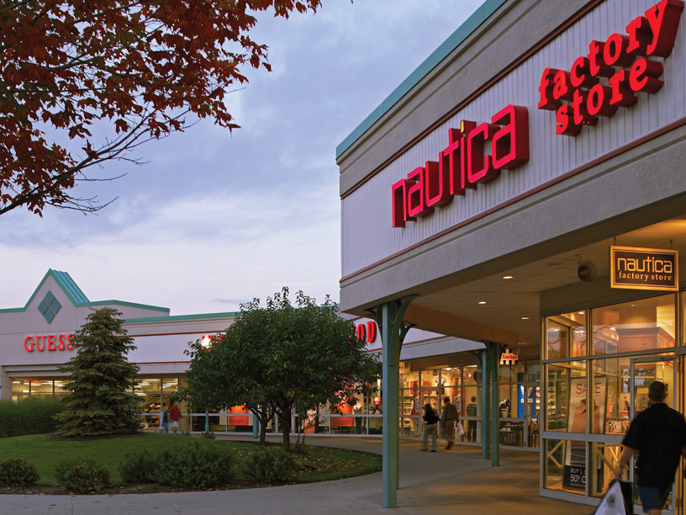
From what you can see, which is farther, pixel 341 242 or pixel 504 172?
pixel 341 242

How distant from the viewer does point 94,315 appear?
27827mm

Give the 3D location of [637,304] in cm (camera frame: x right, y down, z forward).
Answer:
(458, 72, 1202)

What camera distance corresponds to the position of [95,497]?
14.5m

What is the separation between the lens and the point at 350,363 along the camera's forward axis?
2106 centimetres

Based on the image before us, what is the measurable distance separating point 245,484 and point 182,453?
1461 mm

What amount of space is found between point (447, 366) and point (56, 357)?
24.0 metres

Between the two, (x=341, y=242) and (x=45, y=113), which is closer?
(x=45, y=113)

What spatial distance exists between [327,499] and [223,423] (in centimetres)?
2812

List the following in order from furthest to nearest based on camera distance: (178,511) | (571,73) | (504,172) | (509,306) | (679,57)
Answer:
(509,306)
(178,511)
(504,172)
(571,73)
(679,57)

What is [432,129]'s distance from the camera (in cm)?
1263

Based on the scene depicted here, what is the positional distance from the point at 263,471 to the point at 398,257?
5.95 meters

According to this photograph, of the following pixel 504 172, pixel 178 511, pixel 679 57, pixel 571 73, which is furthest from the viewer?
pixel 178 511

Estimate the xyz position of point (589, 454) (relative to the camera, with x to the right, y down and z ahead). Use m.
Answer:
(4.09, 3.27, 12.80)

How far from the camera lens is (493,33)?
10799 millimetres

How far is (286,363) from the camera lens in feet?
67.5

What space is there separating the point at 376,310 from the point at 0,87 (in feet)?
29.6

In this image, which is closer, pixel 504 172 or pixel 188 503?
pixel 504 172

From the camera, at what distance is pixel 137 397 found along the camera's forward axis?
28014 mm

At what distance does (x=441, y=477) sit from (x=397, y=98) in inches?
341

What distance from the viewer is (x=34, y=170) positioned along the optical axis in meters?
8.97

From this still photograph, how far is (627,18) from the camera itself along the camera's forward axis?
797cm

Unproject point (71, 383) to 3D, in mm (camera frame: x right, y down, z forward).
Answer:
(-9018, 4173, 26149)
